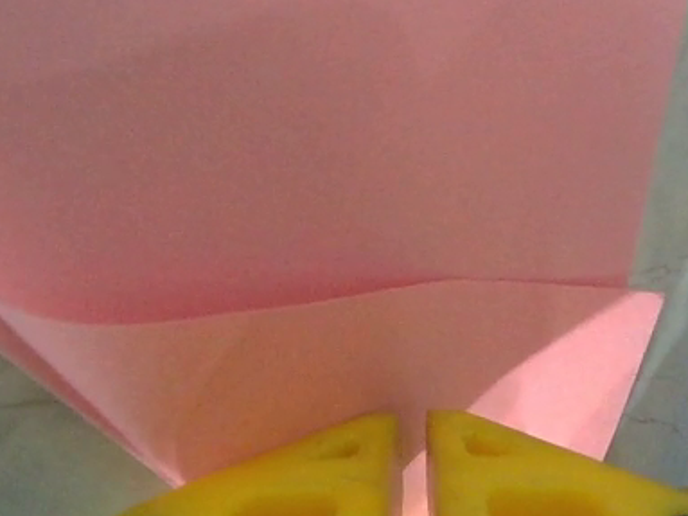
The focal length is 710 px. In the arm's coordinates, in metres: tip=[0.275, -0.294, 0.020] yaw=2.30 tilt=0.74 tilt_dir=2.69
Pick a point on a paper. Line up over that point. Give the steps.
Paper: pixel (306, 18)
Where the gripper would land: (394, 439)
Offset right in the picture: about -0.013 m
Offset up in the picture: about 0.055 m
Picture right, in the arm's axes = (cos(yaw), sin(yaw)) = (cos(2.30), sin(2.30)) = (-0.666, 0.746)
Picture up, in the arm's axes = (-sin(yaw), cos(yaw)) = (-0.746, -0.666)
Move = offset right * picture right + offset up * picture up = -0.013 * (-0.666, 0.746) + 0.055 * (-0.746, -0.666) = (-0.032, -0.046) m
Goal = tip + move = (0.275, -0.294) + (-0.032, -0.046) = (0.243, -0.340) m
Length of the move = sqrt((-0.032)^2 + (-0.046)^2) = 0.056 m
Lined up before the move (within 0.02 m)? 0.056 >= 0.02, so no
